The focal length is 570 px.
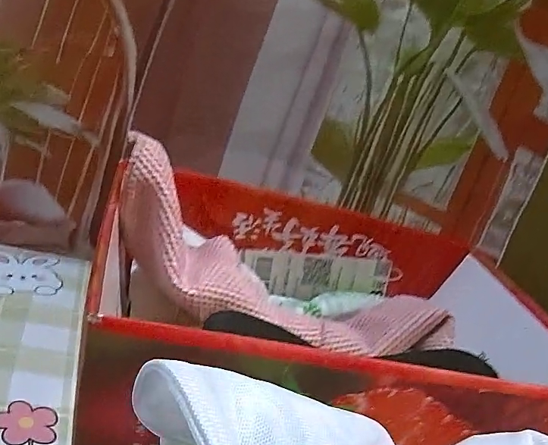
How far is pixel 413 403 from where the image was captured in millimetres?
236

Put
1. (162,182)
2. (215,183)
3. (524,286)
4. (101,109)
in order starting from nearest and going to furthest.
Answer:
(162,182) < (215,183) < (101,109) < (524,286)

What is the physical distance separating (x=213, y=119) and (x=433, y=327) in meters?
0.331

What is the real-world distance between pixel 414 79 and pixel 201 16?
0.237 m

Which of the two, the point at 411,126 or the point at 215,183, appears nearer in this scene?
the point at 215,183

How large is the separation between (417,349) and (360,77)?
0.331 meters

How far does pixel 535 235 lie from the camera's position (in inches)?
28.45

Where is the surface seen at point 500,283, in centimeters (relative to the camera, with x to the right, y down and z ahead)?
(17.6, 4.3, 41.5)

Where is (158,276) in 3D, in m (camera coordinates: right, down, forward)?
(-0.068, 0.030, 0.329)

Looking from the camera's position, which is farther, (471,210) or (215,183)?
(471,210)

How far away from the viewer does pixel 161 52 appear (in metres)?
0.560

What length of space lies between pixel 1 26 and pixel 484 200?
0.589m

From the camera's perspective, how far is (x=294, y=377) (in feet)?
0.717

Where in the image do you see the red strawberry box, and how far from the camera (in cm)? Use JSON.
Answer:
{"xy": [348, 371], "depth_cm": 22.3}

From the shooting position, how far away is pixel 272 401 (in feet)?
0.451

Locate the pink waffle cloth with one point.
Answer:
[189, 249]

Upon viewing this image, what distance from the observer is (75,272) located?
48.2cm

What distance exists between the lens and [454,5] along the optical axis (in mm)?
579

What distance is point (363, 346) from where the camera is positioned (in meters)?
0.374
